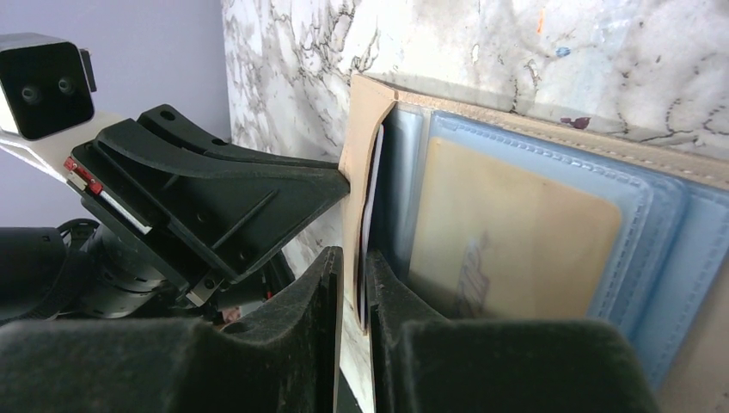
Is the spot at pixel (238, 25) in excess of 0.2m from the lens?
Yep.
Is the whitish credit card near (371, 193) in excess of 0.28m from the lens?
Nope.
Is the spot at pixel (692, 347) in excess of 0.03m from the lens?
Yep.
Is the spot at pixel (508, 230) in excess of 0.21m from the lens?
Nope.
Is the spot at pixel (607, 277) in excess of 0.05m from the lens?
Yep.
